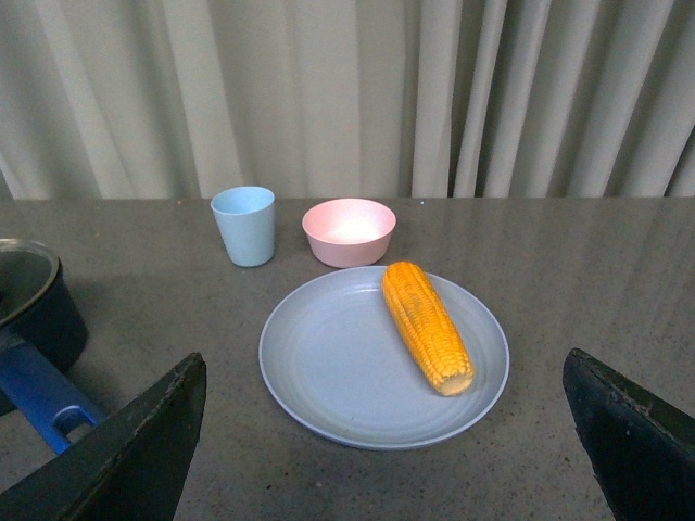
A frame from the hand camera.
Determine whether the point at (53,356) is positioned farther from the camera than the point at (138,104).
no
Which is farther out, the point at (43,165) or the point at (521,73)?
point at (43,165)
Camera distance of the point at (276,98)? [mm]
660
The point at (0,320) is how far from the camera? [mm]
337
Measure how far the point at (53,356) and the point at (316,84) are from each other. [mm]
467
